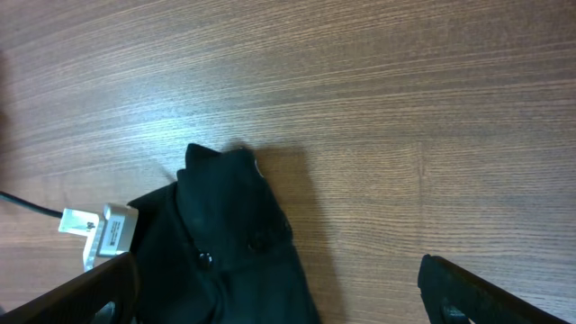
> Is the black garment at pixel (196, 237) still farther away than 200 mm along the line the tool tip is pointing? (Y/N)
N.
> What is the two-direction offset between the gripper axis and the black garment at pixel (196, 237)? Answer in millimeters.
Aligning the claw with the black garment at pixel (196, 237) in the gripper's frame takes 86 mm left and 111 mm down.
